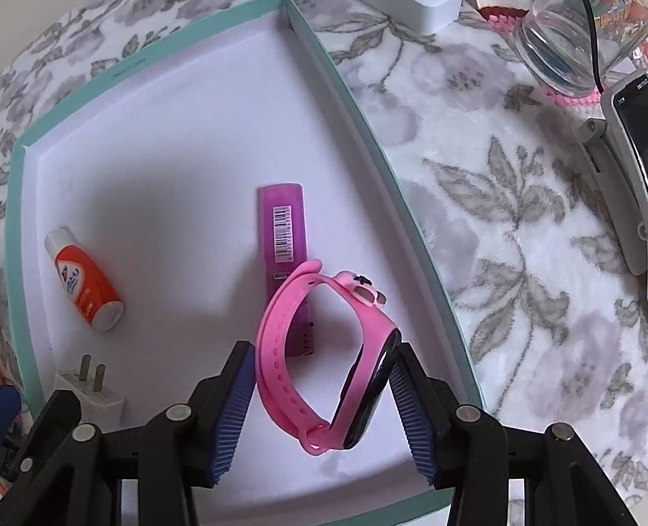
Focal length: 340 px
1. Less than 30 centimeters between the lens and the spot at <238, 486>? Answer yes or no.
yes
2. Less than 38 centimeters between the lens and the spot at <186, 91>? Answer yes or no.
yes
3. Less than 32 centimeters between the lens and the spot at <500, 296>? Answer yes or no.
yes
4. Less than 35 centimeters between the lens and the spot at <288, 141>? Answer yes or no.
yes
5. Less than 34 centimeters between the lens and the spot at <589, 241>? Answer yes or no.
yes
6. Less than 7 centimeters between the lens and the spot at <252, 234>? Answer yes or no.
no
